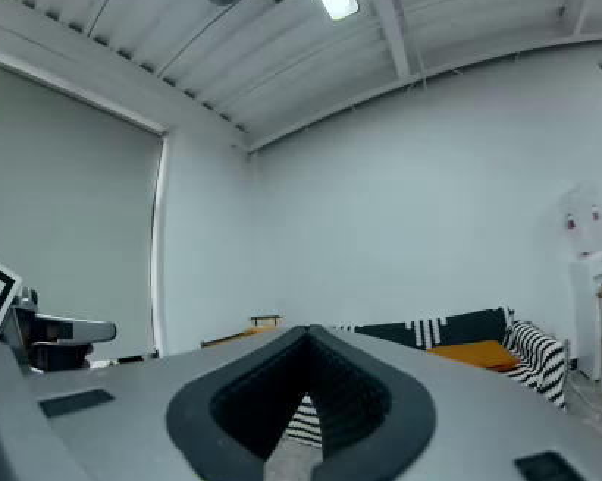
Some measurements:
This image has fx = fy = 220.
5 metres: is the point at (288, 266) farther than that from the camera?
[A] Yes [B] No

B

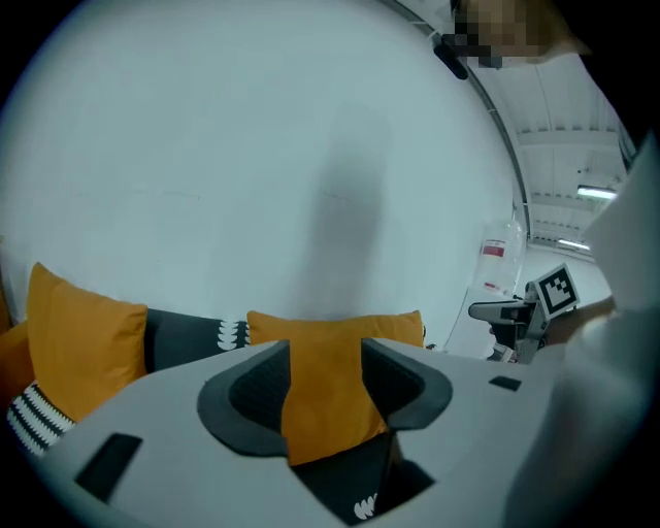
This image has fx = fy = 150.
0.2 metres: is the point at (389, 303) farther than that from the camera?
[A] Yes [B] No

A

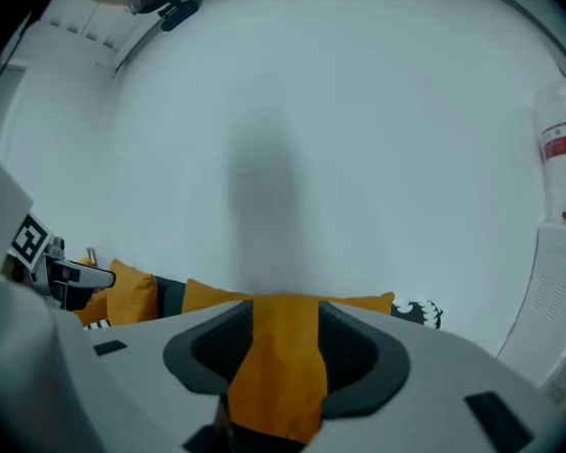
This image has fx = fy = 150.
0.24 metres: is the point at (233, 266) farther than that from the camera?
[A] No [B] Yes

B

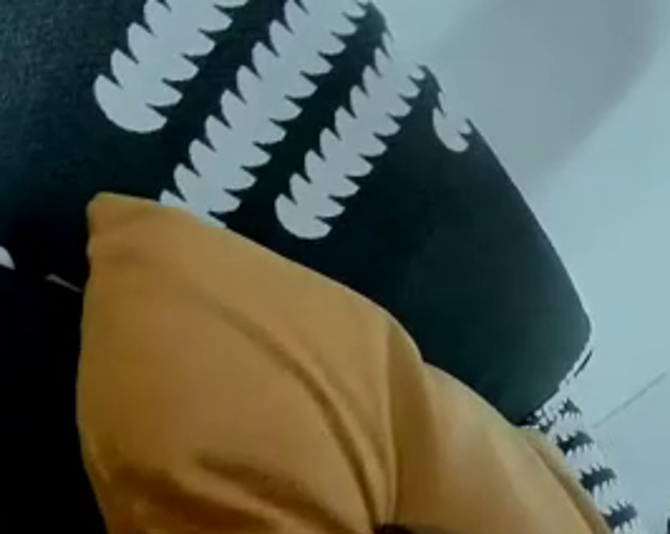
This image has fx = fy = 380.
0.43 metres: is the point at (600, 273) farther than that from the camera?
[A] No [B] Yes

B

